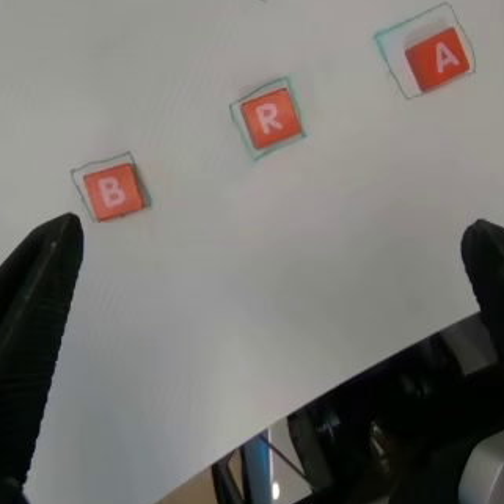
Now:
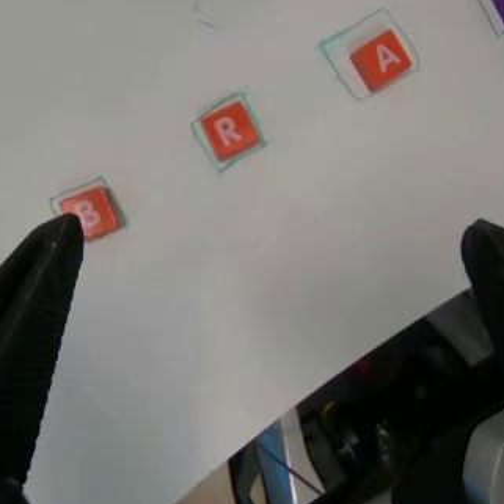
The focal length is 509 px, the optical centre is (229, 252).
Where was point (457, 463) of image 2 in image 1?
[455, 476]
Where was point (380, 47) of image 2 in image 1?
[440, 46]
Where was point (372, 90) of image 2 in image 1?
[424, 89]
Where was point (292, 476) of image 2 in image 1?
[272, 451]
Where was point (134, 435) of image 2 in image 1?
[137, 421]
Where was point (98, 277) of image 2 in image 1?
[116, 257]
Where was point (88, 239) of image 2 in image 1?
[110, 218]
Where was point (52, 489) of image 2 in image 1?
[50, 466]
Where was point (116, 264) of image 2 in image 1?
[136, 246]
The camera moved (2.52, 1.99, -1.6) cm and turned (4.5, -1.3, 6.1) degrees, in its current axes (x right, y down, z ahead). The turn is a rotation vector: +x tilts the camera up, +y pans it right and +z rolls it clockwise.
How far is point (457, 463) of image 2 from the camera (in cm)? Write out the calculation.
Match in image 1: (455, 476)
Lens distortion: small
Corrected for the turn = (455, 476) rotated by (-4.5, 1.3, -6.1) degrees = (504, 501)
Parallax in x = 504 − 457 = 47 px
Pixels from centre = 504 − 229 = 275 px
Depth = (focal length × move right − pixels from centre × move ahead) ÷ parallax = (509 × 2.52 − 275 × (-1.6)) ÷ 47 = (1282.68 − (-440)) ÷ 47 = 1722.68 ÷ 47 = 36.7 cm
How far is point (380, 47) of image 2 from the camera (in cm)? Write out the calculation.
Match in image 1: (440, 46)
Lens distortion: small
Corrected for the turn = (440, 46) rotated by (-4.5, 1.3, -6.1) degrees = (427, 68)
Parallax in x = 427 − 380 = 47 px
Pixels from centre = 427 − 229 = 198 px
Depth = (focal length × move right − pixels from centre × move ahead) ÷ parallax = (509 × 2.52 − 198 × (-1.6)) ÷ 47 = (1282.68 − (-316.8)) ÷ 47 = 1599.48 ÷ 47 = 34.0 cm
